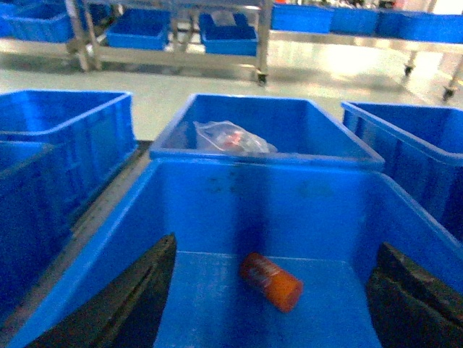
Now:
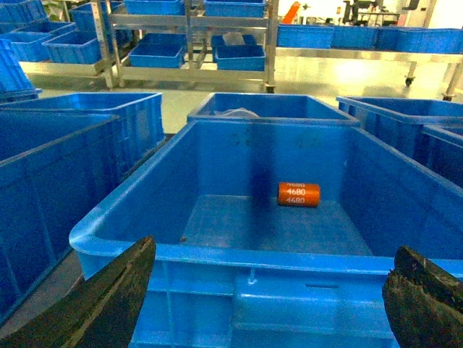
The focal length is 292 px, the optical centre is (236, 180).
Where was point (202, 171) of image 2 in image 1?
[171, 224]
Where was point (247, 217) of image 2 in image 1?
[229, 299]
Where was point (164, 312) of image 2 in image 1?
out of view
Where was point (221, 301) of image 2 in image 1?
out of view
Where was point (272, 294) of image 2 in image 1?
out of view
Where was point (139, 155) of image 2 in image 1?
[98, 179]
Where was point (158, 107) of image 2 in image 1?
[126, 112]
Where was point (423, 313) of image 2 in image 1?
on the gripper
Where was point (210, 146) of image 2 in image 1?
[181, 193]
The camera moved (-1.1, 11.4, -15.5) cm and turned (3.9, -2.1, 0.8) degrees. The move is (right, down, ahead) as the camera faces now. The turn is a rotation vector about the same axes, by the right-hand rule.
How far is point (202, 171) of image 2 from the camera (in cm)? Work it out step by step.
Match in image 1: (171, 224)
Lens distortion: small
With the camera's turn undone = (171, 224) rotated by (-3.9, 2.1, -0.8) degrees = (182, 245)
Parallax in y = 245 - 171 = 74 px
Pixels from centre = 245 - 180 = 65 px
Depth = (focal length · move down - pixels from centre · move ahead) / parallax = (292 · 11.4 - 65 · (-15.5)) / 74 = (3328.8 - (-1007.5)) / 74 = 4336.3 / 74 = 58.6 cm
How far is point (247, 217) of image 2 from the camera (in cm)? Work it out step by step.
Match in image 1: (229, 299)
Lens distortion: small
With the camera's turn undone = (229, 299) rotated by (-3.9, 2.1, -0.8) degrees = (242, 323)
Parallax in y = 323 - 217 = 106 px
Pixels from centre = 323 - 180 = 143 px
Depth = (focal length · move down - pixels from centre · move ahead) / parallax = (292 · 11.4 - 143 · (-15.5)) / 106 = (3328.8 - (-2216.5)) / 106 = 5545.3 / 106 = 52.3 cm
